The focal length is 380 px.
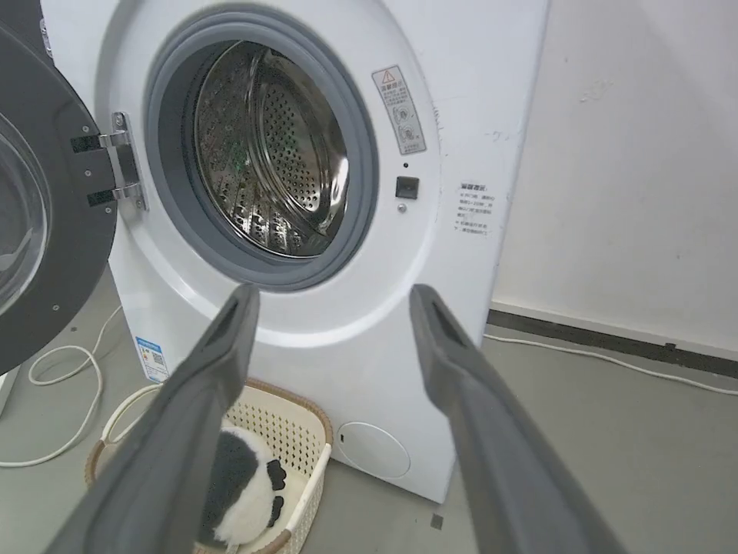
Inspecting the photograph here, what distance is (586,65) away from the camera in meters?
0.706

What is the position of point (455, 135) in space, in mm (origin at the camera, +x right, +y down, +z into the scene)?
(73, -122, 333)

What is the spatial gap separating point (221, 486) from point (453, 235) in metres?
0.421

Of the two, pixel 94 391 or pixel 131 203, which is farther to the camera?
pixel 94 391

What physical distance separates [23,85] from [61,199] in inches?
5.32

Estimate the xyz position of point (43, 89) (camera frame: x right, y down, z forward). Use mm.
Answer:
(-378, -220, 386)

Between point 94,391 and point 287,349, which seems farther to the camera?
point 94,391

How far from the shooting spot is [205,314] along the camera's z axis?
0.562 meters

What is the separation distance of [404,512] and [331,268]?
1.296 ft

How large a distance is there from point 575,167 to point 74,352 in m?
1.191

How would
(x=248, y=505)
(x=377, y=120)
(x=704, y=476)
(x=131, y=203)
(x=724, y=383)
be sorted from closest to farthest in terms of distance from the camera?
(x=377, y=120), (x=248, y=505), (x=131, y=203), (x=704, y=476), (x=724, y=383)

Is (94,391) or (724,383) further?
(724,383)

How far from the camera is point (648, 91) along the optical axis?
0.695 m

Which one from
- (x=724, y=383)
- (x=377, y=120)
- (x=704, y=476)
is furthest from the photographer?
(x=724, y=383)

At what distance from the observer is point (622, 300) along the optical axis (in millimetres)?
867

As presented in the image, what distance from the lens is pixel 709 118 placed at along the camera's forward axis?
2.246 ft

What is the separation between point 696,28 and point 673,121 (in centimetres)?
14.6

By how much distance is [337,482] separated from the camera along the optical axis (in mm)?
604

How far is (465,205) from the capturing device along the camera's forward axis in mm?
356

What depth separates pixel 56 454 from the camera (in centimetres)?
59.6

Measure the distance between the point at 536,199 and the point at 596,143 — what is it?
14.4cm

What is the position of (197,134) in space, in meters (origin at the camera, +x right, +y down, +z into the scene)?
(-0.257, -0.216, 0.539)

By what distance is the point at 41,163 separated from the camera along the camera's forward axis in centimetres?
40.4
